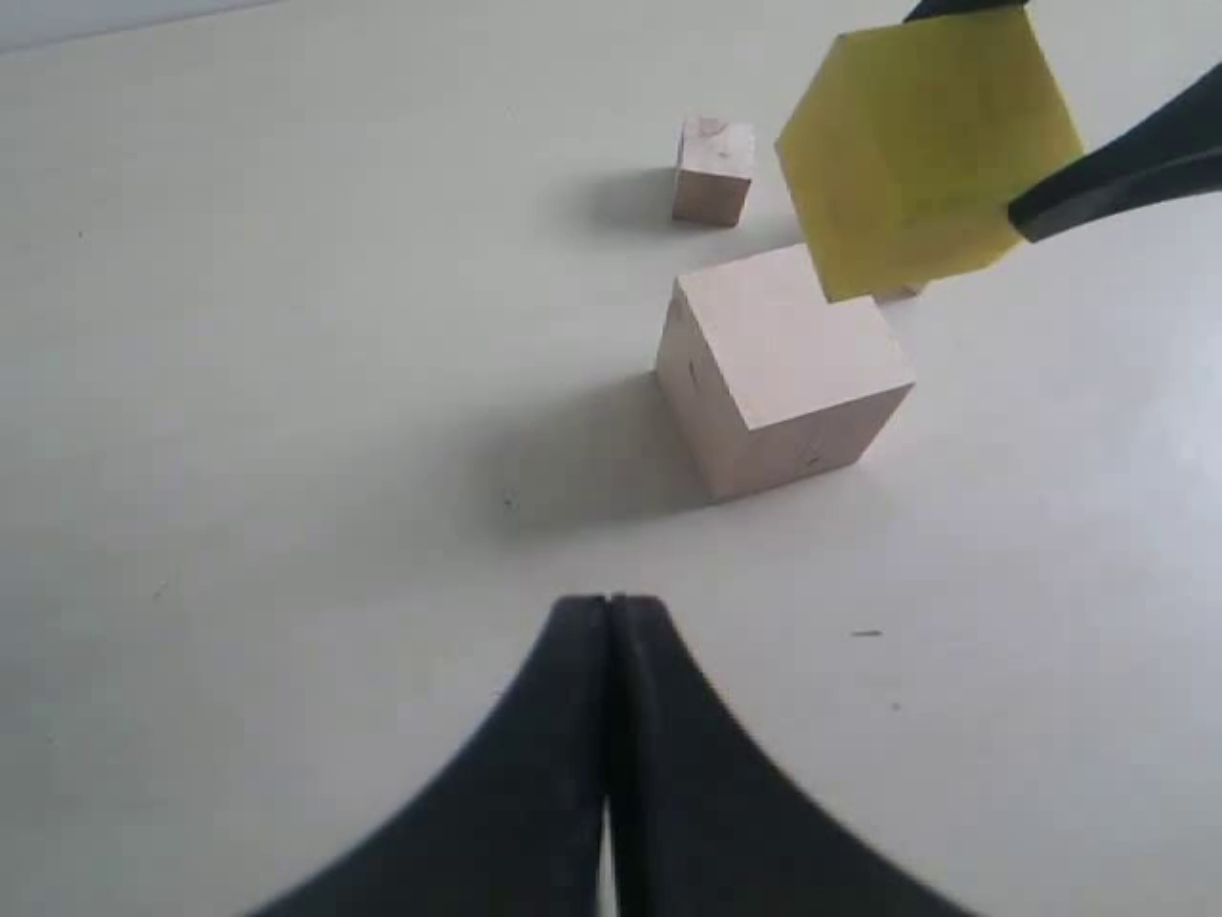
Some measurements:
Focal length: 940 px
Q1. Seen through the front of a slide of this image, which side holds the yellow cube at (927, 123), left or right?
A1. Right.

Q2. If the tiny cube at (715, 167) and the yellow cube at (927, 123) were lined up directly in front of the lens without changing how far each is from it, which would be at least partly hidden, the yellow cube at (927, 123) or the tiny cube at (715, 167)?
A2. The tiny cube.

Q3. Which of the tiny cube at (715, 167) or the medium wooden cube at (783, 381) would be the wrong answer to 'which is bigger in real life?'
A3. The tiny cube.

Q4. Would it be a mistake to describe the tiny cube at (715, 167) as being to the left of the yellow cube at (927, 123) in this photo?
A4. No.

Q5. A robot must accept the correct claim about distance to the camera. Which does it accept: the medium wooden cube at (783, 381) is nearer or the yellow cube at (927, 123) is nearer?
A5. The yellow cube is nearer.

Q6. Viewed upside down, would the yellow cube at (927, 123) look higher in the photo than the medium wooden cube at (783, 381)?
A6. No.

